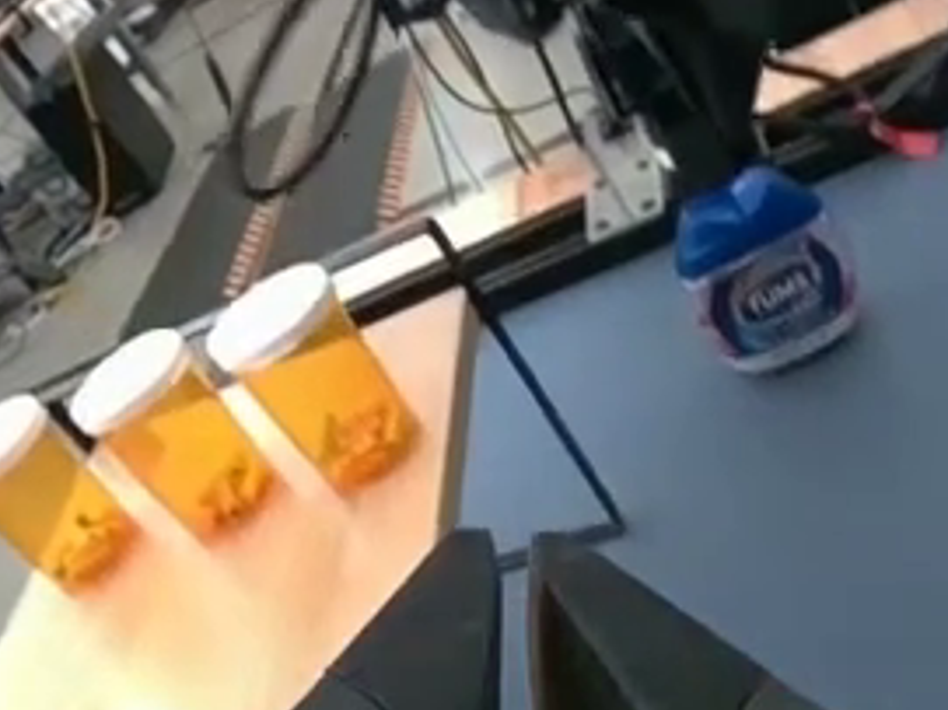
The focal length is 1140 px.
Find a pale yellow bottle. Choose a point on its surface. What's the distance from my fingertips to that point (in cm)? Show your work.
Where the fingertips would meet: pixel (514, 580), depth: about 11.0 cm
Pale yellow bottle: pixel (285, 341), depth: about 35.7 cm
Ahead = object depth - fingertip depth = 35.7 - 11.0 = 24.7 cm
Right of the fingertips: about -4.9 cm
Down from the fingertips: about -3.2 cm
Straight-line distance = sqrt(ahead^2 + right^2 + down^2) = sqrt(24.7^2 + (-4.9)^2 + (-3.2)^2) = 25.4 cm
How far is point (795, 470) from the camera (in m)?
0.490
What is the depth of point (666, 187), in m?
0.685
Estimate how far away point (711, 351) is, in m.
0.581
